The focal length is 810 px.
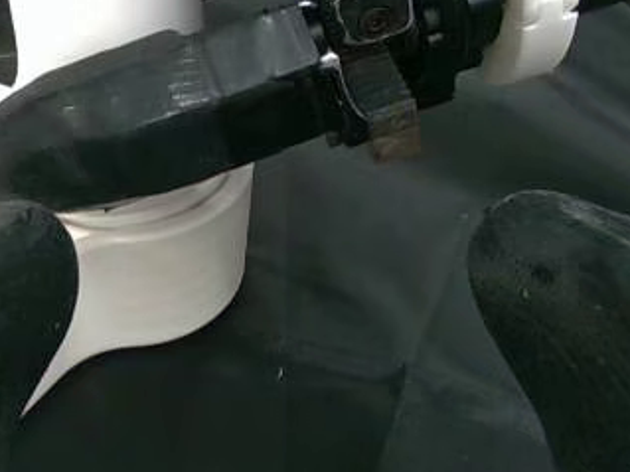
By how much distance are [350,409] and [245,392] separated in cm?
2.2

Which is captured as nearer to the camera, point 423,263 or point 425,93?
point 425,93

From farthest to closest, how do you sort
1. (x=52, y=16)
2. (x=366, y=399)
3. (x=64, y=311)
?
(x=366, y=399) → (x=52, y=16) → (x=64, y=311)

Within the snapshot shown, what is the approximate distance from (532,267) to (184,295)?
100mm

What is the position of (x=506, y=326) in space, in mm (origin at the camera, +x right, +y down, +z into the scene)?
(22, 10, 97)

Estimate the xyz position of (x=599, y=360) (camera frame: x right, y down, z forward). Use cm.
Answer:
(2.6, 1.1, 7.8)

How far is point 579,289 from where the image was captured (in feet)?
0.268

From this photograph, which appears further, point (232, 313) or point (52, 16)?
point (232, 313)

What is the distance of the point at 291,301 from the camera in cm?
19.3

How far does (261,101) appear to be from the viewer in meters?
0.118

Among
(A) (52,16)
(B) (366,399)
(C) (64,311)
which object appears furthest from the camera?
(B) (366,399)

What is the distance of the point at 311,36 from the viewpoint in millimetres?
119

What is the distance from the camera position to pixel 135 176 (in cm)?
12.1

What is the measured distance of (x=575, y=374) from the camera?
83 millimetres

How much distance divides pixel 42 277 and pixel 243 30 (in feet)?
0.171

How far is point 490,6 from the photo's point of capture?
0.438ft

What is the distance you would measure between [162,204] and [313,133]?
0.041 metres

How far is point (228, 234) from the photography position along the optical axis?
0.172 metres

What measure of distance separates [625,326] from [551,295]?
0.012m

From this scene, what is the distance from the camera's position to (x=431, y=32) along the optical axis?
0.433 ft

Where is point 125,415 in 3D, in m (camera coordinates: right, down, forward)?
(-0.040, 0.038, 0.169)
